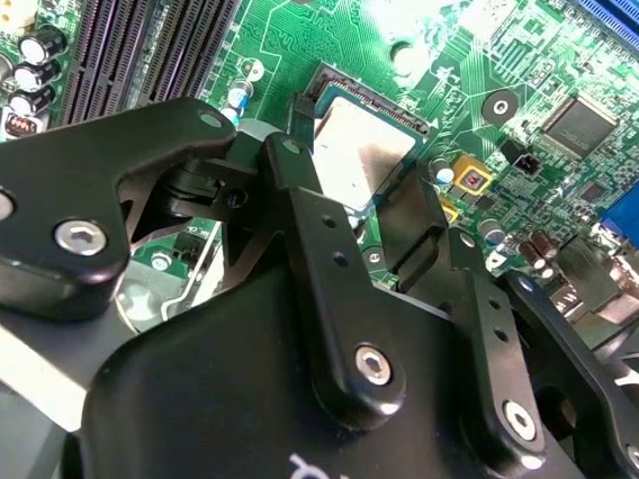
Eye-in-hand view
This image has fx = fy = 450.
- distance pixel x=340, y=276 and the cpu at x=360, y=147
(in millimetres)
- 81 mm
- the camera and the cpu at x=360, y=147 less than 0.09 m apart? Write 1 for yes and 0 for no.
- 0
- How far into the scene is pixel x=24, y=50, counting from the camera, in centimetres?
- 12.1 cm
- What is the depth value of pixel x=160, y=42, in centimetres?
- 12.8 cm
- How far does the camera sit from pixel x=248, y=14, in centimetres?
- 12.8 cm
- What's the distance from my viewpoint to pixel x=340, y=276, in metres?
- 0.079 m
